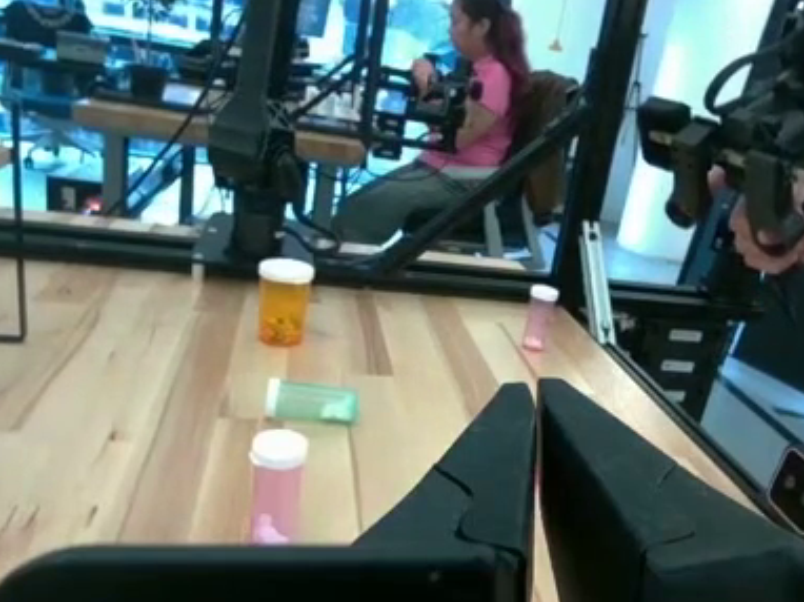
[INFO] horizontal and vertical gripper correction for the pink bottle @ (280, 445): Left by 10 centimeters / down by 13 centimeters.
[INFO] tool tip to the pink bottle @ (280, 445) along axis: 19 centimeters.
